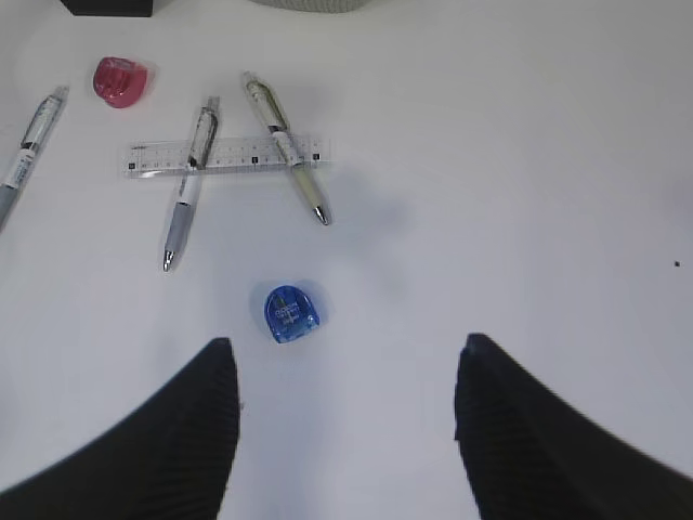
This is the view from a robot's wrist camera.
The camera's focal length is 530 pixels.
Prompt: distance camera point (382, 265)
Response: 41.9 cm.

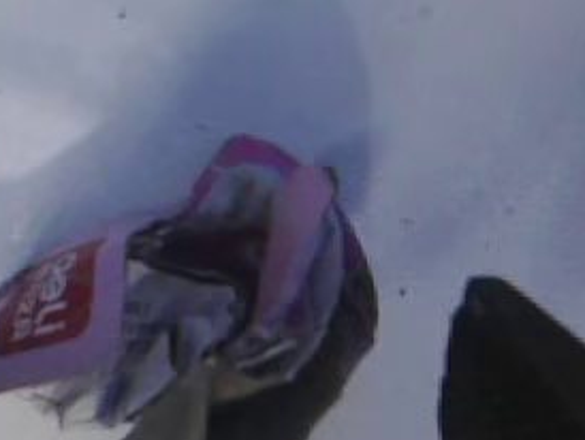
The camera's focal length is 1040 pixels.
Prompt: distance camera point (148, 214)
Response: 13.8 cm.

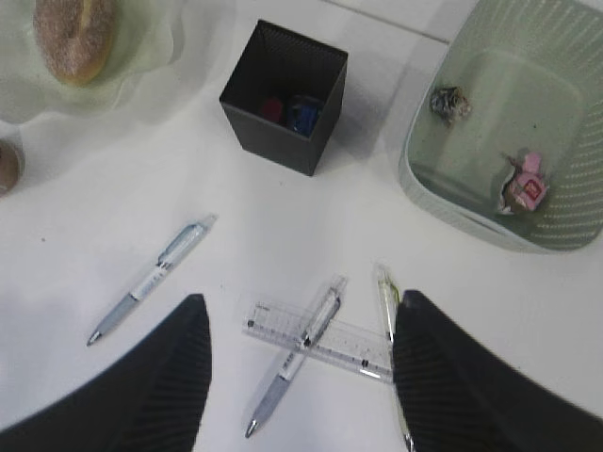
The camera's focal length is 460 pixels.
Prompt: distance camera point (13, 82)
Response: 44.1 cm.

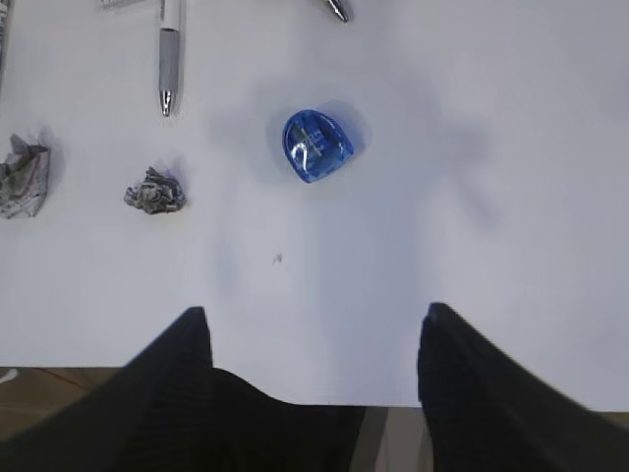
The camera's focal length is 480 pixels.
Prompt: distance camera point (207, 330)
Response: 11.5 cm.

